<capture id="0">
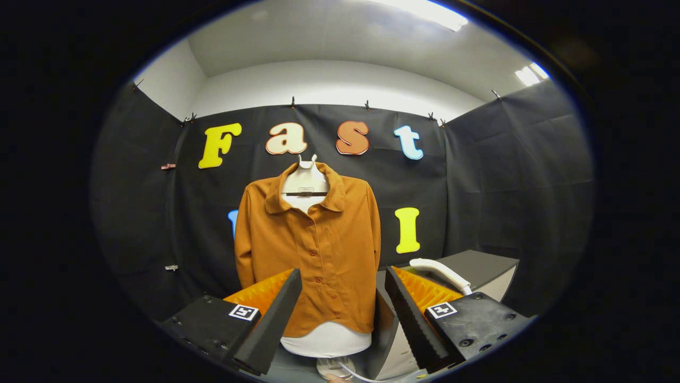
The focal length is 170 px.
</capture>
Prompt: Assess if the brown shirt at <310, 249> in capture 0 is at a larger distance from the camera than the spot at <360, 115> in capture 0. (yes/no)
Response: no

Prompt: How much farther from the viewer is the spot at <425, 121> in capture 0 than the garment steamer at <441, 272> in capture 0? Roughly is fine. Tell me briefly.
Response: Just about 71 cm.

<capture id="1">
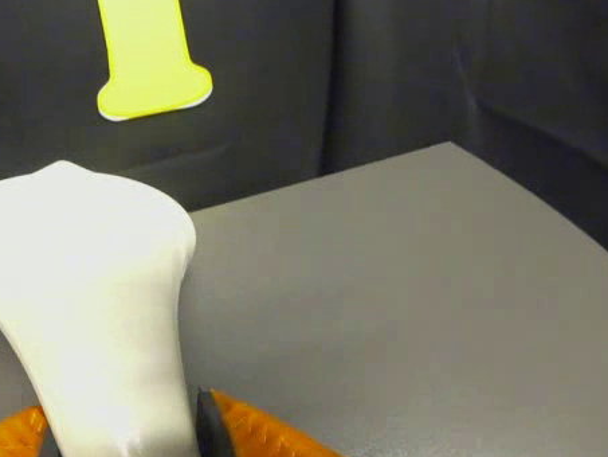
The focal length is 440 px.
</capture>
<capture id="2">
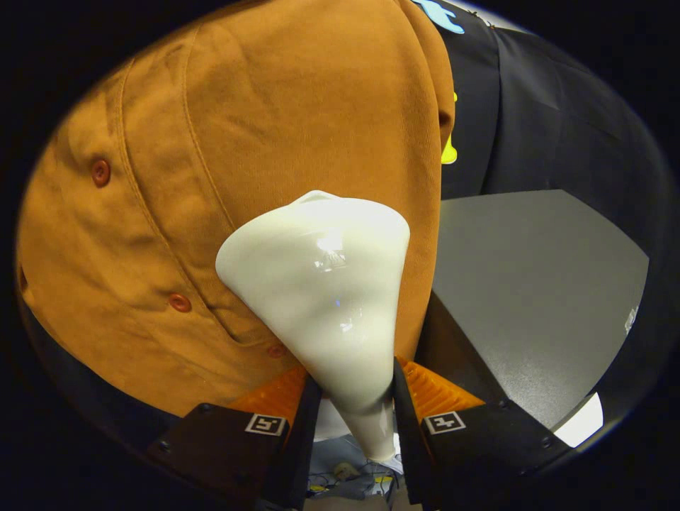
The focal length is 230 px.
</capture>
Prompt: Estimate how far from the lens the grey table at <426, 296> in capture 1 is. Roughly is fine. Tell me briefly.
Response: Roughly 23 cm from the viewpoint.

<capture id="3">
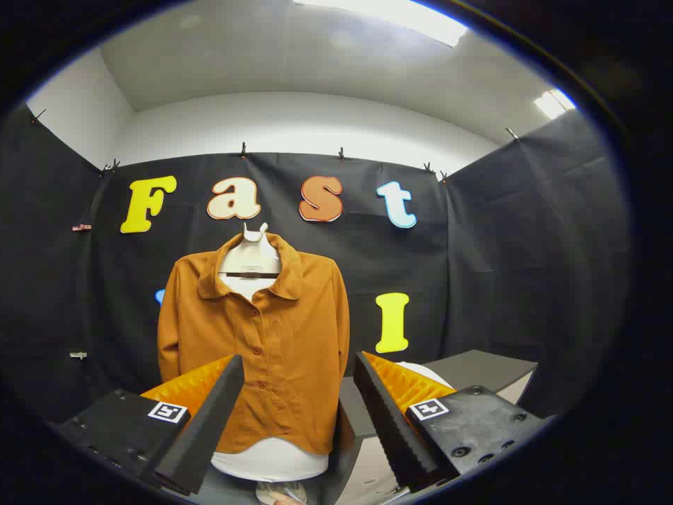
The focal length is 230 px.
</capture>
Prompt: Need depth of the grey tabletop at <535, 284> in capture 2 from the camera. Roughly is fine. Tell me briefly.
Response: Roughly 16 cm from the viewpoint.

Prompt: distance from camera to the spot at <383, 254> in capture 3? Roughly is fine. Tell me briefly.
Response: Maybe 106 cm.

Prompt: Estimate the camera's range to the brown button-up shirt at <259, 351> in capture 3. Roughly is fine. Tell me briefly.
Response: Looks like 42 cm.

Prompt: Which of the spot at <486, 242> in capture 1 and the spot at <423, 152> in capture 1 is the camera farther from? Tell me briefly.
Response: The spot at <423, 152> in capture 1.

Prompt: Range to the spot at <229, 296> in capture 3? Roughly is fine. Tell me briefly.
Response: 44 cm.

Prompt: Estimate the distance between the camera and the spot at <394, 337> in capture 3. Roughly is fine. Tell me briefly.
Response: 99 cm, roughly.

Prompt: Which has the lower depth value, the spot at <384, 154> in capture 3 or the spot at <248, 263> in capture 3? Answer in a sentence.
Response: The nearer one is the spot at <248, 263> in capture 3.

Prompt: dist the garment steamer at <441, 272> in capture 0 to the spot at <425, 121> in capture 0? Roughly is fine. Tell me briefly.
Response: Looks like 124 cm.

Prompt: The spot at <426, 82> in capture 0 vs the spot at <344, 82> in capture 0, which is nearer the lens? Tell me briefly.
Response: Closer: the spot at <344, 82> in capture 0

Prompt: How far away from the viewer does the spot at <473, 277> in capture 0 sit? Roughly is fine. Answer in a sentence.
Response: Its depth is about 38 cm.

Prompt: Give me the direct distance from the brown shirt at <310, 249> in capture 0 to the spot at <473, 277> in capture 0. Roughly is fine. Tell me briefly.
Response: Approximately 52 cm.

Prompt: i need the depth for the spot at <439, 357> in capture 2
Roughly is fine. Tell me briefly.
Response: 19 cm from the camera.

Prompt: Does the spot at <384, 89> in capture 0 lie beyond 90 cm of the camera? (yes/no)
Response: yes

